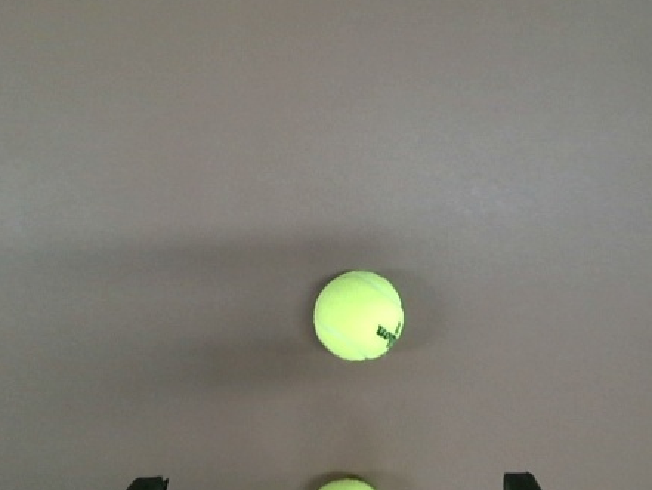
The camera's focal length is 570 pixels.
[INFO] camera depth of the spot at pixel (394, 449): 47 cm
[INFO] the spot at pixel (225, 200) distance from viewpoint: 47 cm
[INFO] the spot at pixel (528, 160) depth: 45 cm
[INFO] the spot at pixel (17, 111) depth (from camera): 49 cm
